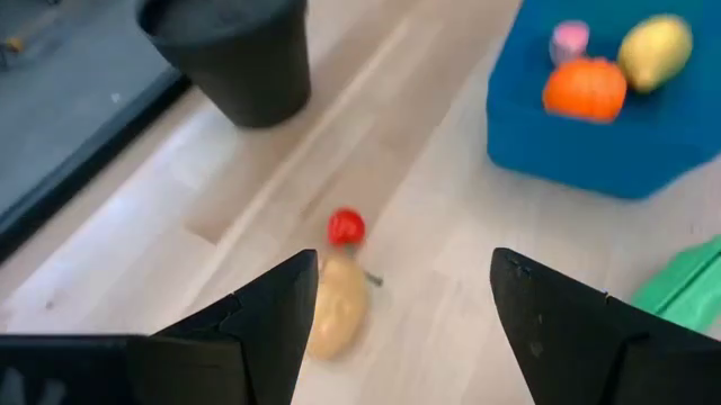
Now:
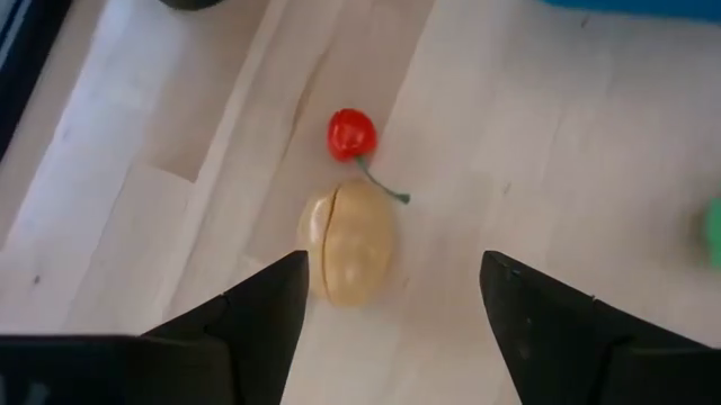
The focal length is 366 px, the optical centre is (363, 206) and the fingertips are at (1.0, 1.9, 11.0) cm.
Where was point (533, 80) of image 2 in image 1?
[484, 214]
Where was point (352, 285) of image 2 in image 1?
[325, 339]
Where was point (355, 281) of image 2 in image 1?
[328, 336]
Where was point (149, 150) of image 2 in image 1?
[187, 217]
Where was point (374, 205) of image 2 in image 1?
[354, 276]
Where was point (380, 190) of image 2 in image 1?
[361, 272]
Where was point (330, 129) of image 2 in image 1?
[331, 221]
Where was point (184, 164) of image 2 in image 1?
[211, 231]
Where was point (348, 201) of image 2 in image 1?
[336, 267]
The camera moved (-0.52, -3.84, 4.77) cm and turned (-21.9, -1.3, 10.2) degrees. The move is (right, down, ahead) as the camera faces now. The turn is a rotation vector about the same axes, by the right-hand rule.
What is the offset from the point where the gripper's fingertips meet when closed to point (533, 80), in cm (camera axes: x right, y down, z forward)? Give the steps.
Same point in image 1: (484, 214)
Lens distortion: small
Corrected for the turn = (484, 214) rotated by (21.9, 1.3, -10.2) degrees = (490, 43)
Disparity in x = 490 - 533 = -43 px
Pixels from centre = 490 - 363 = 127 px
Depth = (focal length * move right - pixels from centre * move ahead) / disparity = (366 * (-0.52) - 127 * 4.77) / (-43) = (-190.32 - 605.79) / (-43) = -796.11 / (-43) = 18.5 cm
Right of the camera = (x - centre x) * depth / focal length = (533 - 363) * 18.5 / 366 = 8.6 cm
Down from the camera = (y - centre y) * depth / focal length = (80 - 206) * 18.5 / 366 = -6.4 cm
Offset = (right, down, depth) - fingertips = (8.6, -6.4, 18.5) - (1.0, 1.9, 11.0) = (7.6, -8.3, 7.5) cm
Is that point where the fingertips would close? no
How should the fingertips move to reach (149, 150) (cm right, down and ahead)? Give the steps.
Same point in image 1: (187, 217)
Lens distortion: small
Corrected for the turn = (187, 217) rotated by (21.9, 1.3, -10.2) degrees = (181, 106)
Disparity in y = 106 - 150 = -44 px
Pixels from centre = 106 - 206 = -100 px
Depth = (focal length * move down - pixels from centre * move ahead) / disparity = (366 * (-3.84) - (-100) * 4.77) / (-44) = (-1405.44 - (-477)) / (-44) = -928.44 / (-44) = 21.1 cm
Right of the camera ≈ -12.5 cm
Down from the camera ≈ -3.3 cm
Offset = (right, down, depth) - fingertips = (-12.5, -3.3, 21.1) - (1.0, 1.9, 11.0) = (-13.5, -5.2, 10.1) cm
Is that point where the fingertips would close? no
